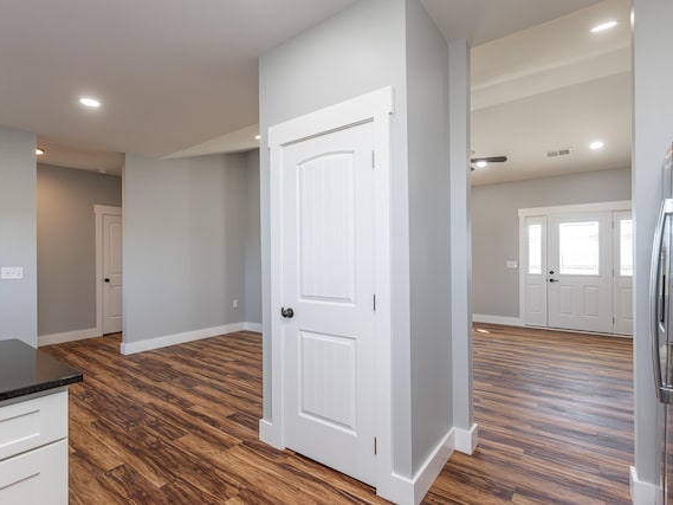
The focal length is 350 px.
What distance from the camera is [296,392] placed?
2.32 m

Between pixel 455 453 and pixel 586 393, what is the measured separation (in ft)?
6.38

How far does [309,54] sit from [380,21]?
0.52 metres

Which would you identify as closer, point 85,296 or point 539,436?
point 539,436

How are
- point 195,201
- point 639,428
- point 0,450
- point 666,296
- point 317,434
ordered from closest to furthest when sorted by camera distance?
point 0,450, point 666,296, point 639,428, point 317,434, point 195,201

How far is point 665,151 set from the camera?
1.69 m

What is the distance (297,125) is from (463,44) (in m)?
1.26

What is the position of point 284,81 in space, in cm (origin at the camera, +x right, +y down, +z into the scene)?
(-35, -116, 240)

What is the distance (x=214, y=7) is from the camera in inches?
80.3

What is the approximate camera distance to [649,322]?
1.64m

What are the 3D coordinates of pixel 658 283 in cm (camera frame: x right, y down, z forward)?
(133, 13, 147)

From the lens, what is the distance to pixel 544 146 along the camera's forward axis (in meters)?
4.80

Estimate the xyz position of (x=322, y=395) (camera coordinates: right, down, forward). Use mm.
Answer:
(-89, 884, 2189)

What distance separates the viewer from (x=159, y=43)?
93.7 inches

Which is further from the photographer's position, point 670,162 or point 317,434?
point 317,434

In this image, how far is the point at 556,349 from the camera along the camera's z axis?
5.11 metres

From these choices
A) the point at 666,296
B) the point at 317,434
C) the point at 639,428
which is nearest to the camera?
the point at 666,296

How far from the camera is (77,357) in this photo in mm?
4696

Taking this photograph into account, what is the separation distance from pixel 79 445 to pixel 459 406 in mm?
2628

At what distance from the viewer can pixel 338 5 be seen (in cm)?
205

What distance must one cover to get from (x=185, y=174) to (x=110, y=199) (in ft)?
5.54

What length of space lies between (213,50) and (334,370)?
7.62ft
